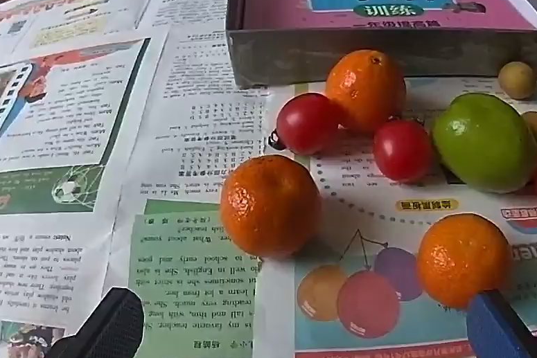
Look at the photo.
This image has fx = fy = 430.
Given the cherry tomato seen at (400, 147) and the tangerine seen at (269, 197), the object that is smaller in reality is the cherry tomato.
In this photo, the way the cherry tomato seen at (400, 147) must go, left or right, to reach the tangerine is left.
